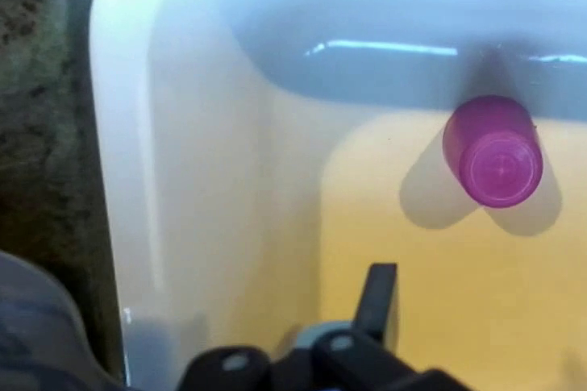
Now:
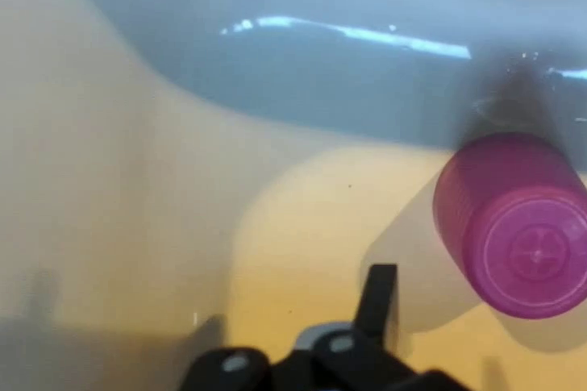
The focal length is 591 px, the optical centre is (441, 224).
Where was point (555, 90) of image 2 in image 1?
[515, 66]
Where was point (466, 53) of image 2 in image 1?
[454, 52]
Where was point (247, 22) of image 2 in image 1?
[321, 45]
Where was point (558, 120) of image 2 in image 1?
[518, 85]
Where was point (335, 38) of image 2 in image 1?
[375, 49]
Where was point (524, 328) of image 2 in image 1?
[509, 221]
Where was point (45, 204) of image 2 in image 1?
[232, 165]
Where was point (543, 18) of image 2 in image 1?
[500, 24]
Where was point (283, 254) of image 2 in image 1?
[352, 186]
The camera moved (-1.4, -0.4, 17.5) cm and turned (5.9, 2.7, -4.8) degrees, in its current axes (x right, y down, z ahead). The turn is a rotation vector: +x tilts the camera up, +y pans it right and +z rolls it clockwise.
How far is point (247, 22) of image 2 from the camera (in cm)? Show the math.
Match in image 1: (321, 45)
Lens distortion: small
Without the rotation = (321, 45) rotated by (-5.9, -2.7, 4.8) degrees = (308, 98)
Parallax in y = 98 - 22 = 76 px
Pixels from centre = 98 - 224 = -126 px
Depth = (focal length * move down - pixels from centre * move ahead) / parallax = (591 * (-0.4) - (-126) * 17.5) / 76 = (-236.4 - (-2205)) / 76 = 1968.6 / 76 = 25.9 cm
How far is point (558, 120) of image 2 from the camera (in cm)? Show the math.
Match in image 1: (518, 85)
Lens distortion: small
Without the rotation = (518, 85) rotated by (-5.9, -2.7, 4.8) degrees = (497, 154)
Parallax in x = 497 - 558 = -61 px
Pixels from centre = 497 - 441 = 56 px
Depth = (focal length * move right - pixels from centre * move ahead) / parallax = (591 * (-1.4) - 56 * 17.5) / (-61) = (-827.4 - 980) / (-61) = -1807.4 / (-61) = 29.6 cm
